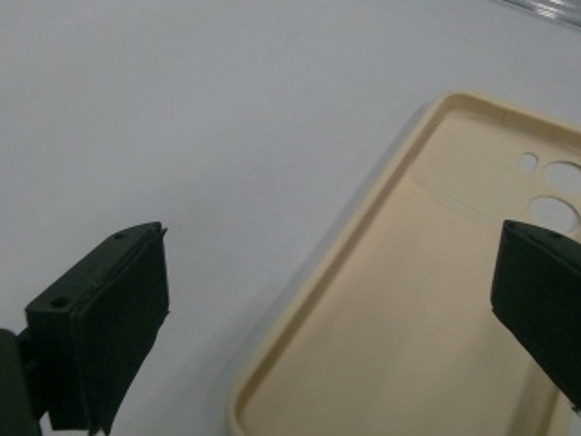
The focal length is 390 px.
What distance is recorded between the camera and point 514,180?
16.1 centimetres

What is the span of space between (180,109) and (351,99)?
8.5cm

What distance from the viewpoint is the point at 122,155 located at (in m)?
0.178

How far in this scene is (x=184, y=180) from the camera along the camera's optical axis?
16.8cm

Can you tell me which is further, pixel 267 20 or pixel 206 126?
pixel 267 20

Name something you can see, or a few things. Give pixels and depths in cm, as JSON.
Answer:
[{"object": "phone case", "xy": [409, 307], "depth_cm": 13.3}]

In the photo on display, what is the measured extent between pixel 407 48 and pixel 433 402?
17.9 centimetres

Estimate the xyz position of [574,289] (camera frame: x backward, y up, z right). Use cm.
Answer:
(-6.7, -1.2, 4.8)

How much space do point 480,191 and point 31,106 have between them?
0.220 metres

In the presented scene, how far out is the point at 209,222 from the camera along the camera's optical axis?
0.156 meters

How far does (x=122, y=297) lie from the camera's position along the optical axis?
0.076m

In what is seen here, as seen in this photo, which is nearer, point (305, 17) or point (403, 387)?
point (403, 387)

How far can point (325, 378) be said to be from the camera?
0.121m

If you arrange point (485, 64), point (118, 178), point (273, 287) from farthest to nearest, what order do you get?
point (485, 64) → point (118, 178) → point (273, 287)

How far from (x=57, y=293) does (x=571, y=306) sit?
88mm

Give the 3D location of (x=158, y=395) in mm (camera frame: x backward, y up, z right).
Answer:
(-120, -54, -41)

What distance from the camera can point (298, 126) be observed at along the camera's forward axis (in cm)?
18.4

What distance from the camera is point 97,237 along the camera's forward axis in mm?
154
